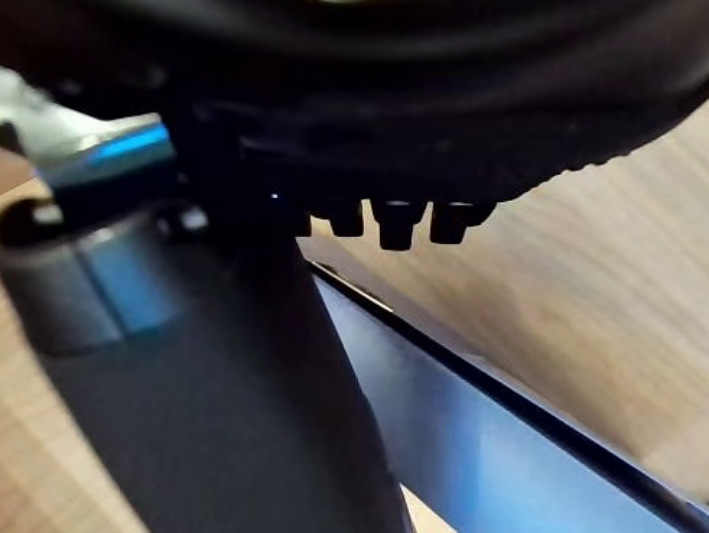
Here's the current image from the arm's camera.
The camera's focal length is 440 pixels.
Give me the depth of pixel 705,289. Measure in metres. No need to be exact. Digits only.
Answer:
0.22
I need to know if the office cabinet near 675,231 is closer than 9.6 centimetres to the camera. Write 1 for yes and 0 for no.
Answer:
0
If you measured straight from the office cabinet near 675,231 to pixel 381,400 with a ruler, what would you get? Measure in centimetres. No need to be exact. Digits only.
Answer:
20
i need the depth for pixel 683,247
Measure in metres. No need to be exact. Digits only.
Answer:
0.22
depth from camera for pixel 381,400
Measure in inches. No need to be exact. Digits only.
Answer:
5
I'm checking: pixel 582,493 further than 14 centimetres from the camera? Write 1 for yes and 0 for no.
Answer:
0
